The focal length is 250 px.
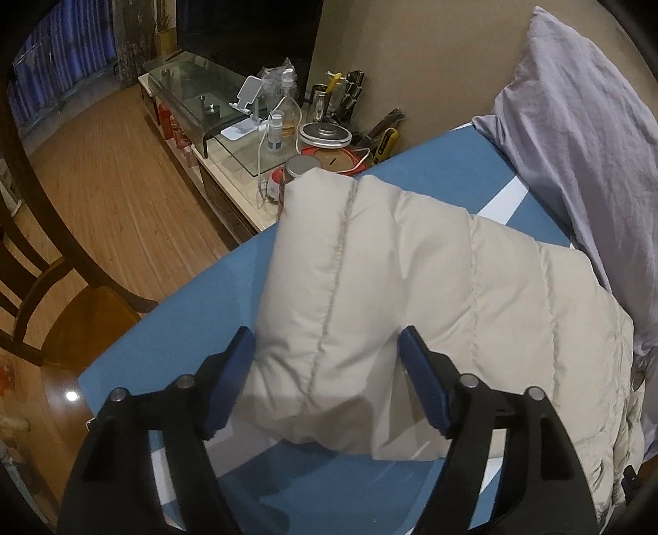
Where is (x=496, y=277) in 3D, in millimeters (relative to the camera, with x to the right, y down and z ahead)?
(115, 6, 145)

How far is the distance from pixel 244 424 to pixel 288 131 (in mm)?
647

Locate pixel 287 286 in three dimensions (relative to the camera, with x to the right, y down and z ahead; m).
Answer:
(-0.017, 0.007, 0.105)

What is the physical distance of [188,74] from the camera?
845 mm

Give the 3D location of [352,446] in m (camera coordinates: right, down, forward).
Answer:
(0.011, 0.077, 0.090)

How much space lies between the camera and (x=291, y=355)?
0.096 meters

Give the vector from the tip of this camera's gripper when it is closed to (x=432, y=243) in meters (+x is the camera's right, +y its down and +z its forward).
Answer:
(0.060, -0.049, 0.006)

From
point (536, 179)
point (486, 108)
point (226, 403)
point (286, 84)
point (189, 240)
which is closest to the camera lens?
point (226, 403)

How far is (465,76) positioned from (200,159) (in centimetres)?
76.9

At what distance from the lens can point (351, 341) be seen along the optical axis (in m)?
0.099

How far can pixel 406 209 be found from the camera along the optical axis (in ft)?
0.467

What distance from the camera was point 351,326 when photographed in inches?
3.97

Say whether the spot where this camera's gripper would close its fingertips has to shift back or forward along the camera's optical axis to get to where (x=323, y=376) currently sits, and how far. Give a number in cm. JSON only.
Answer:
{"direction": "back", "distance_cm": 3.8}

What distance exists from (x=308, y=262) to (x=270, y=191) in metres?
0.515

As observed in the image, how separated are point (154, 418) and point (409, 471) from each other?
13.4 centimetres

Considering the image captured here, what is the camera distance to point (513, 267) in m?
0.152

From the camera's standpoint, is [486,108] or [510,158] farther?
[486,108]

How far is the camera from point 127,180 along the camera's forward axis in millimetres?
1027

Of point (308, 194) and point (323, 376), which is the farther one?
point (308, 194)

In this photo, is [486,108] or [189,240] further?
[189,240]

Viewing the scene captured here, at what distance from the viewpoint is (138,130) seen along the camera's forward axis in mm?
1215

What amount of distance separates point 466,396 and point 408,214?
0.105 m

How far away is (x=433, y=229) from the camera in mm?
141

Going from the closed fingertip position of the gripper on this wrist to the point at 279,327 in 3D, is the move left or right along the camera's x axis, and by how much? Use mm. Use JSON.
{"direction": "left", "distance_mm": 20}

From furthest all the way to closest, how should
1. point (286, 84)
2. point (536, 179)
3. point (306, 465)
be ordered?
1. point (286, 84)
2. point (536, 179)
3. point (306, 465)

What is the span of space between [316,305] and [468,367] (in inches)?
3.58

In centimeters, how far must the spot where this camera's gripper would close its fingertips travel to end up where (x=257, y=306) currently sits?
4.1
